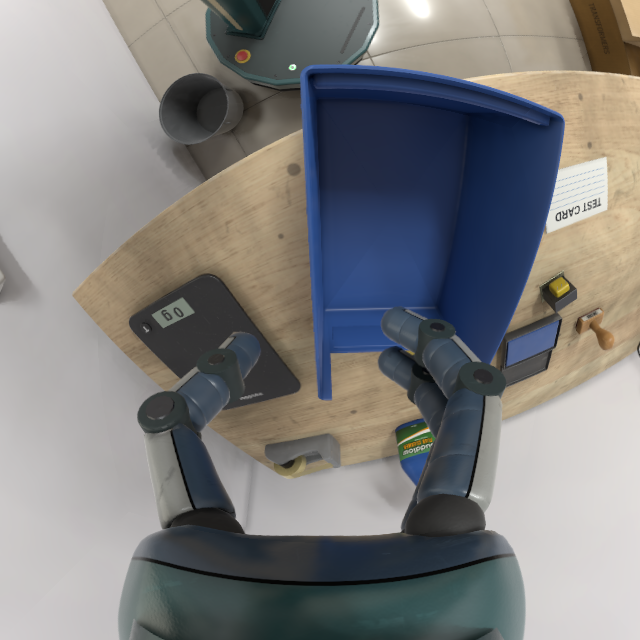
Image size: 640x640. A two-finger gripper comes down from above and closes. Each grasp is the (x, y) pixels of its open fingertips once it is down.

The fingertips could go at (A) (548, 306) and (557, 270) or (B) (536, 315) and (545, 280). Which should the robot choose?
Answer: A

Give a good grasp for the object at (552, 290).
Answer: [[537, 305], [571, 270]]

